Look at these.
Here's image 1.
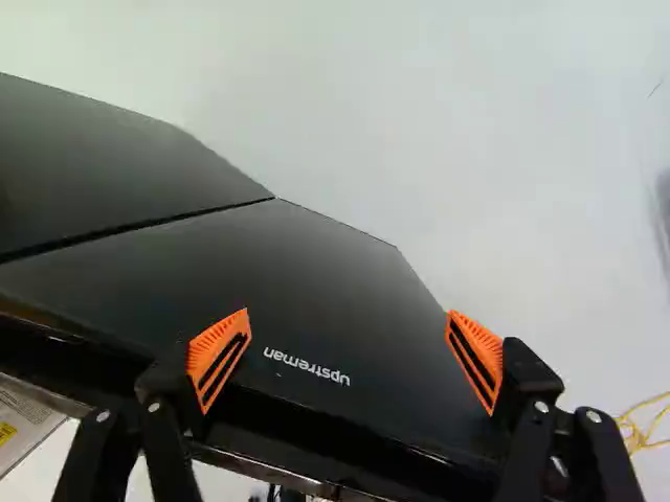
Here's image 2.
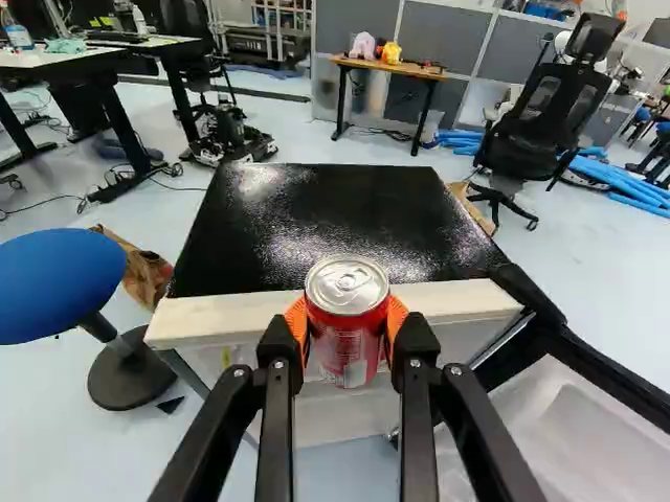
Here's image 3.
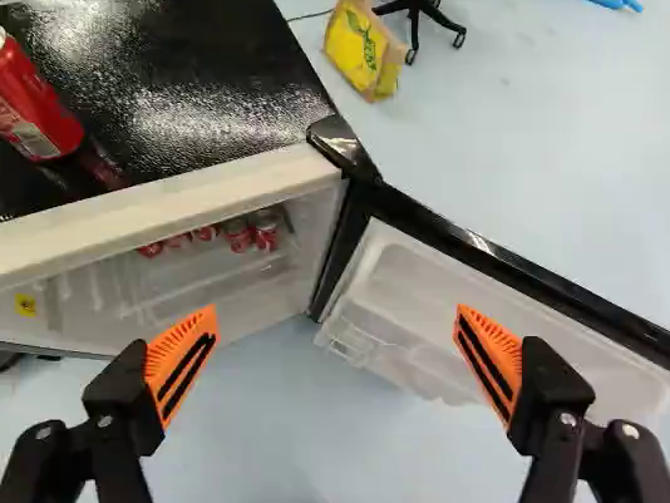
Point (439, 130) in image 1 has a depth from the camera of 821 mm.
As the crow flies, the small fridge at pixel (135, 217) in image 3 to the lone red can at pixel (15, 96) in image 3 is 122 mm.
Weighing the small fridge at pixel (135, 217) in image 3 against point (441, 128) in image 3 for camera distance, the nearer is the small fridge at pixel (135, 217) in image 3.
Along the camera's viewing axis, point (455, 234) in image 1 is 914 mm out.
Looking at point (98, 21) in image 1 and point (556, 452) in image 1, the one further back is point (98, 21) in image 1.
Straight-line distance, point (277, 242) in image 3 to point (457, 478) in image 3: 915 mm.
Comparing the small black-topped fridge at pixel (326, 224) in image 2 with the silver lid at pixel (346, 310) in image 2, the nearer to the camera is the silver lid.
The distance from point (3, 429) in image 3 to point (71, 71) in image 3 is 1075 mm.
